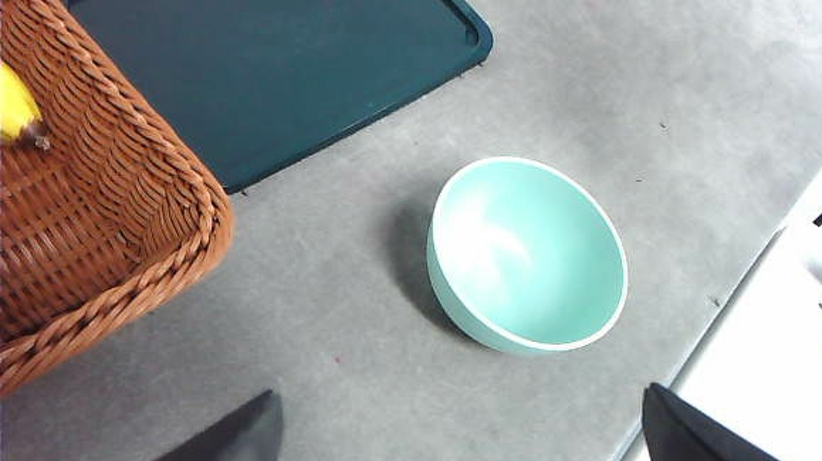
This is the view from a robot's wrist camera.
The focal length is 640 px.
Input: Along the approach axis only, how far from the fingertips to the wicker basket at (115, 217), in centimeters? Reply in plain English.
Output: The approach depth from the fingertips to the wicker basket at (115, 217) is about 20.0 cm.
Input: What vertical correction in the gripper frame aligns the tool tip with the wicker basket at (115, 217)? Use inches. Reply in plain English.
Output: For the arm to point straight at the wicker basket at (115, 217), its up/down shift in the end effector's frame is 1.0 in down.
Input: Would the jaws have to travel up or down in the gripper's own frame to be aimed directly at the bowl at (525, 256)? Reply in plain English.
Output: In gripper coordinates, the vertical direction toward the bowl at (525, 256) is down.
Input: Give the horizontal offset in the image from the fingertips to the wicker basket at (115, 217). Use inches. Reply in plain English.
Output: The horizontal offset in the image from the tool tip to the wicker basket at (115, 217) is 6.8 in to the left.
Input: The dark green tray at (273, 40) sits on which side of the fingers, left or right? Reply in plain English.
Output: In the photo, the dark green tray at (273, 40) is found to the left of the gripper.
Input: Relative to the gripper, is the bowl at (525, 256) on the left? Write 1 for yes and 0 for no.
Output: 0
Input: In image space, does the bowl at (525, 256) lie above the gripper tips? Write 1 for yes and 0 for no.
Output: 1.
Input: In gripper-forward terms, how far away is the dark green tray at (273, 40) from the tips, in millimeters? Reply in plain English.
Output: Looking down the gripper's axis, the fingertips are behind the dark green tray at (273, 40) by 339 mm.
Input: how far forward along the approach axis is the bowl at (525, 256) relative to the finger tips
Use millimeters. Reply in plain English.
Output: The axial distance from the jaws to the bowl at (525, 256) is 290 mm.
